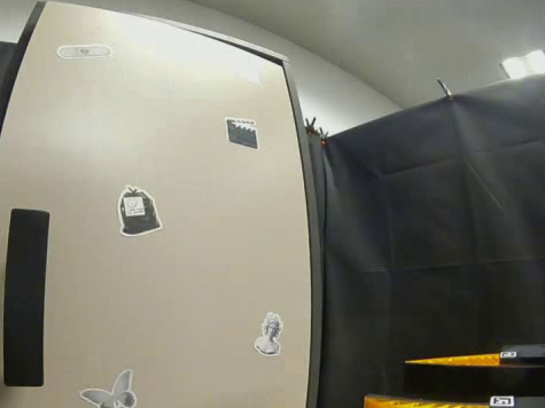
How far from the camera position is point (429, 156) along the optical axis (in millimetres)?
1282

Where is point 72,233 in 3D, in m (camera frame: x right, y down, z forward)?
(-0.183, 0.026, 0.303)

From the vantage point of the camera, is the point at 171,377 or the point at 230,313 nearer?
the point at 171,377

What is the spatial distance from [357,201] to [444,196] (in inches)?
14.13

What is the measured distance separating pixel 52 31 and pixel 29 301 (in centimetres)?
38.9

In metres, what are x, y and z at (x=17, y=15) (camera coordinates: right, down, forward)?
(-0.813, -0.874, 0.961)

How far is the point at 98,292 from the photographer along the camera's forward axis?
0.298 m

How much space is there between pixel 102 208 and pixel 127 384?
199mm

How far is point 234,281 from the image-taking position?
388 millimetres

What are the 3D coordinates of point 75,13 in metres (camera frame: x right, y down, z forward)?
(-0.237, -0.327, 0.404)

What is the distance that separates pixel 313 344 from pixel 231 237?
0.189 metres

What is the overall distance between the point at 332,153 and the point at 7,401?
1529 millimetres

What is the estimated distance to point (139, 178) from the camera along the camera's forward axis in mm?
361

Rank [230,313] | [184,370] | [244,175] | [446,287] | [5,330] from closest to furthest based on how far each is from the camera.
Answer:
[5,330] → [184,370] → [230,313] → [244,175] → [446,287]

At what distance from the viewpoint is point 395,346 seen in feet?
3.737

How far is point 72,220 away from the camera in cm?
30.7

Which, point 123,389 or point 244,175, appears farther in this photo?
point 244,175

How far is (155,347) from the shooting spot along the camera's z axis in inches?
12.32

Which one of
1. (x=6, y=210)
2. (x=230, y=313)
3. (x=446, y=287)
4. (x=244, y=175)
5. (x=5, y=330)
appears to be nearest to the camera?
(x=5, y=330)

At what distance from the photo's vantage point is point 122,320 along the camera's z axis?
0.303 meters

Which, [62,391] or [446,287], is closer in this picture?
[62,391]

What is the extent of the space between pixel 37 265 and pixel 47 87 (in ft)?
0.752

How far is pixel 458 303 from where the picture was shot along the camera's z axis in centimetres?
106.5
